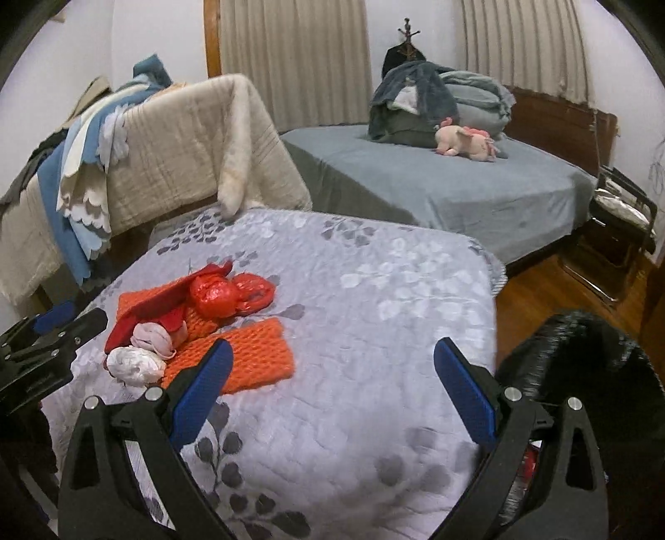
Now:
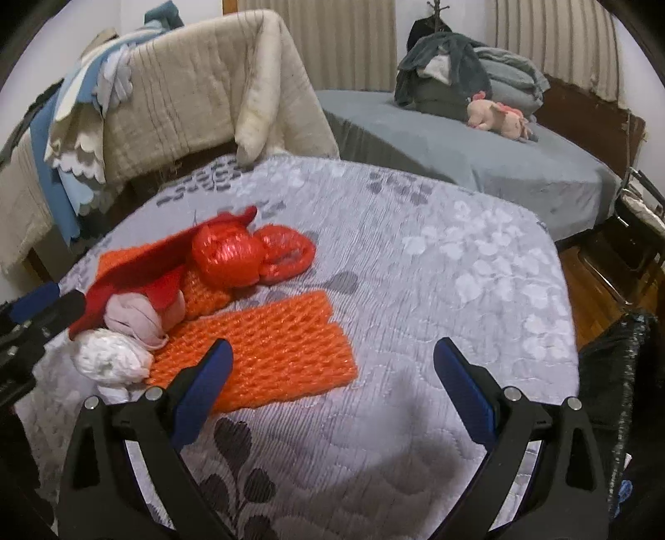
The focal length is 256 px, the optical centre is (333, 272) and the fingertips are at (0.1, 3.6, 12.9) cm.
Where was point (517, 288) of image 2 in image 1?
[432, 307]
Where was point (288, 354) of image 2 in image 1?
[251, 357]
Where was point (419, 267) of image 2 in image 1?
[351, 297]
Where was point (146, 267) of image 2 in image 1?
[158, 304]
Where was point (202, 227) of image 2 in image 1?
[196, 277]
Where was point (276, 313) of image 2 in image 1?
[245, 333]
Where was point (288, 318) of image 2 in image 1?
[253, 336]
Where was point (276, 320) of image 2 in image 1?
[245, 337]
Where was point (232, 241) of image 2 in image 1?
[216, 287]
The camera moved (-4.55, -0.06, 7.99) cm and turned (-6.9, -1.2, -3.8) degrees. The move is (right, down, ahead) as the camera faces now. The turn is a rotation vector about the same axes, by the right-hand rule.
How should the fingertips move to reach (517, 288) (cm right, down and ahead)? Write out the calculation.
Same point in image 1: (432, 307)
Lens distortion: too large to triangulate
Estimated depth: about 17.2 cm
Right of the camera: about 15.2 cm
Down from the camera: about 1.4 cm
From the fingertips = (right, down, depth) - fingertips = (15.2, 1.4, 17.2) - (0.1, 3.6, 12.9) = (15.1, -2.2, 4.3) cm
Between the fingers? no
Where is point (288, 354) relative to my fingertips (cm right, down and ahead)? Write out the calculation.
Same point in image 1: (251, 357)
Lens distortion: too large to triangulate
Estimated depth: about 13.2 cm
Right of the camera: about -2.5 cm
Down from the camera: about 4.5 cm
From the fingertips = (right, down, depth) - fingertips = (-2.5, 4.5, 13.2) - (0.1, 3.6, 12.9) = (-2.6, 0.9, 0.3) cm
Between the fingers? maybe
